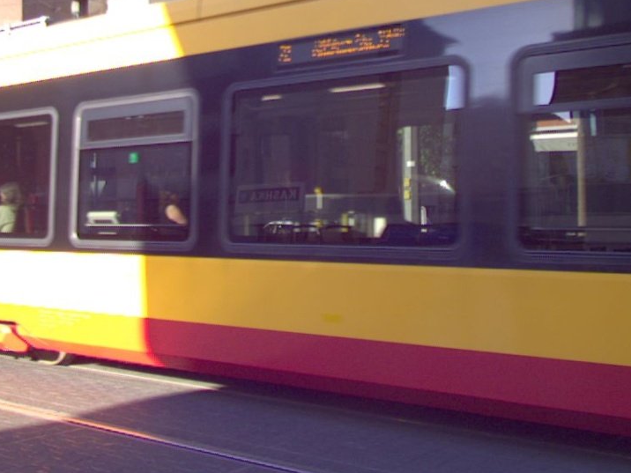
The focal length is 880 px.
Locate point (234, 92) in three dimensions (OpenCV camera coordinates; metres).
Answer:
(-0.63, -1.09, 6.76)

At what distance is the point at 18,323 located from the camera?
8.30 meters

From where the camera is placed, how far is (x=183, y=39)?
23.0ft

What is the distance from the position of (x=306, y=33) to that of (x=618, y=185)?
2464mm

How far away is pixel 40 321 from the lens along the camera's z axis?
8086 mm

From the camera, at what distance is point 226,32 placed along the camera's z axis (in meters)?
6.78

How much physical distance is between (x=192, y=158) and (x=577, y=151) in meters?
3.78

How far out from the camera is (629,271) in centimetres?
506

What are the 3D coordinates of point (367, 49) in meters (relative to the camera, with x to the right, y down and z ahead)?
(0.35, -1.27, 6.13)

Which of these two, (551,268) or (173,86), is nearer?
(551,268)

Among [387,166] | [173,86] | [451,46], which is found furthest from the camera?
[387,166]

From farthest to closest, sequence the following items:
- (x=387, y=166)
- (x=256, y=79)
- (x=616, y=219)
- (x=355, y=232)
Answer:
(x=387, y=166) → (x=256, y=79) → (x=355, y=232) → (x=616, y=219)

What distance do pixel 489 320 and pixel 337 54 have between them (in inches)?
83.1

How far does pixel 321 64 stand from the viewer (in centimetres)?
626

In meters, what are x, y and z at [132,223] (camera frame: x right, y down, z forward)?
(-1.56, -0.11, 7.36)

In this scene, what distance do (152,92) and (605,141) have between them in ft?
12.5

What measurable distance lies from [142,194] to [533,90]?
352cm

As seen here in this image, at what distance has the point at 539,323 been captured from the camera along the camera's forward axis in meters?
5.35

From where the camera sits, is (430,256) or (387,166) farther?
(387,166)

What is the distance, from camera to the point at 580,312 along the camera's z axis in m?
5.22

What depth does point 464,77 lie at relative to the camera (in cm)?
649

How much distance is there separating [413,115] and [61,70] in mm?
3331

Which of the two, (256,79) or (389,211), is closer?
(256,79)
